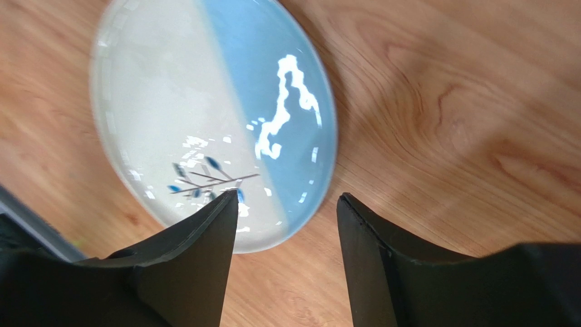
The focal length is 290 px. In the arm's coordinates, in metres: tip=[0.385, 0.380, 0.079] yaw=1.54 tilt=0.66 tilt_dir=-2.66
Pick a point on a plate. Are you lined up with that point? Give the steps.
Plate: at (212, 96)
Going straight down, the gripper lands at: (313, 166)
Gap right in the picture ~ -0.075 m
Gap up in the picture ~ 0.043 m
Picture right, in the arm's axes = (cos(yaw), sin(yaw)) = (cos(1.54), sin(1.54)) = (0.031, 1.000)
Picture up, in the arm's axes = (-sin(yaw), cos(yaw)) = (-1.000, 0.031)
Move = gap right * picture right + gap up * picture up = -0.075 * (0.031, 1.000) + 0.043 * (-1.000, 0.031) = (-0.045, -0.074) m
Target = tip + move = (0.385, 0.380) + (-0.045, -0.074) = (0.340, 0.306) m
Distance to move = sqrt((-0.045)**2 + (-0.074)**2) = 0.087 m
Lined up (within 0.02 m)? 0.087 >= 0.02, so no
